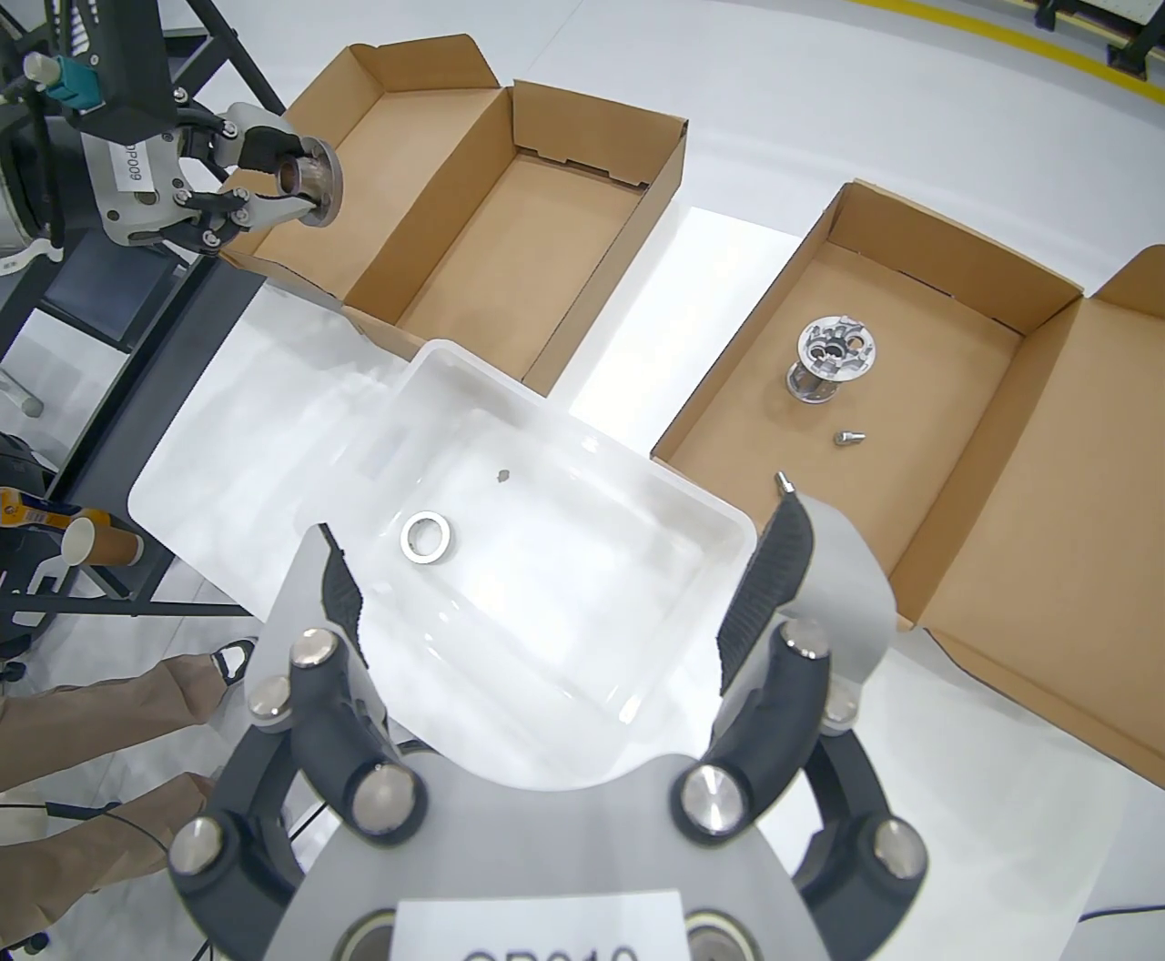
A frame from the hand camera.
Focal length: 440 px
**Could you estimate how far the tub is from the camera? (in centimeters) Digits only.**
33.3

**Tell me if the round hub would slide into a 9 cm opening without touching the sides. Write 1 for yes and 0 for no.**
1

